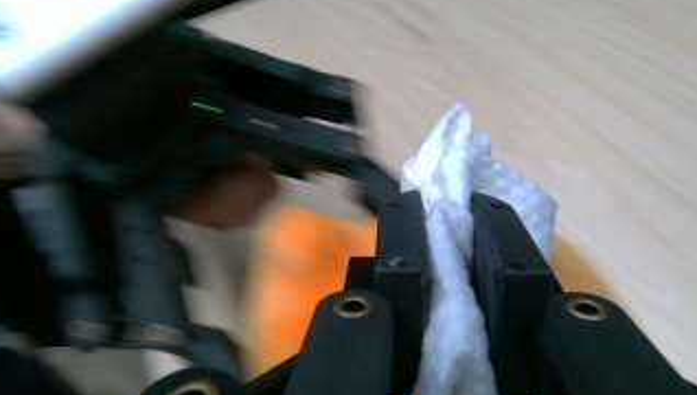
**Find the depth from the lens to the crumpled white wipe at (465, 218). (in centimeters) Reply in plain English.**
From the viewpoint of this photo, the crumpled white wipe at (465, 218) is 9.3 centimeters away.

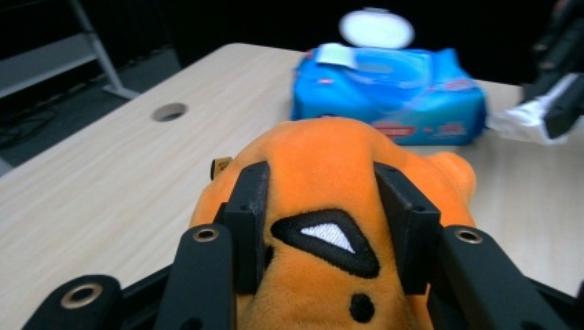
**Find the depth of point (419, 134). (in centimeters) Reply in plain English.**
From the viewpoint of this photo, point (419, 134) is 31.5 centimeters away.

